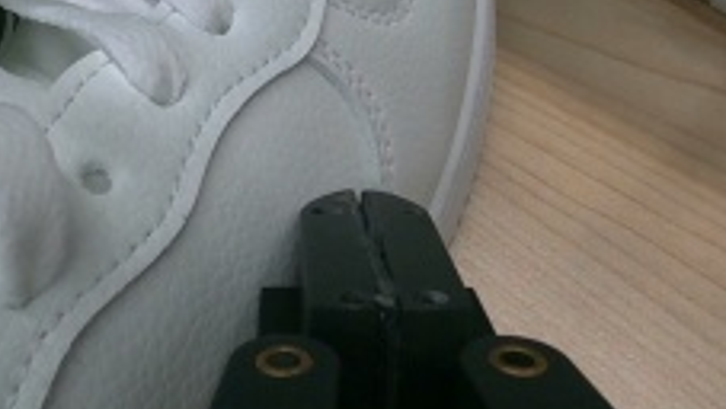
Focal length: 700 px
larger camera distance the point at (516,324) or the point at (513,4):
The point at (513,4)
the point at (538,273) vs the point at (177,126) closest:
The point at (177,126)
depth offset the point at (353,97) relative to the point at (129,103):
33 millimeters
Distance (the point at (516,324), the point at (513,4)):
83 millimeters
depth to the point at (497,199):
166 millimeters
